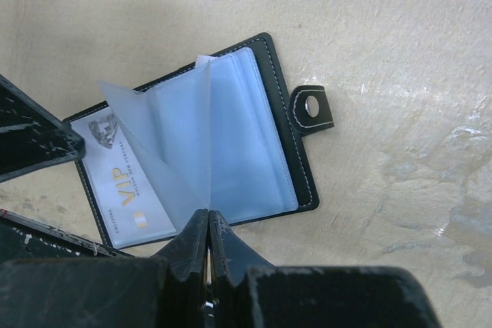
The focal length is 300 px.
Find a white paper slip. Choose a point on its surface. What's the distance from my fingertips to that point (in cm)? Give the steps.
Where the fingertips would meet: pixel (209, 220), depth ≈ 14.8 cm
White paper slip: pixel (138, 223), depth ≈ 20.5 cm
Forward = object depth - fingertip depth = 20.5 - 14.8 = 5.7 cm
Right of the fingertips ≈ -5.0 cm
Down from the fingertips ≈ 1.2 cm
Distance = √(forward² + right² + down²) = √(5.7² + (-5.0)² + 1.2²) = 7.7 cm
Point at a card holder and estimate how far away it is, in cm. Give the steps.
Position in the image: (275, 193)
Edges: (182, 67), (232, 223)
Size in the image = √((232 - 182)² + (223 - 67)²) = 164 px
Real size ≈ 9.9 cm
Distance = focal length × real size / size in the image = 300 × 9.9 / 164 = 18.1 cm
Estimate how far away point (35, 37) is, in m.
0.216
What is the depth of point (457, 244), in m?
0.155
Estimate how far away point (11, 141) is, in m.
0.145
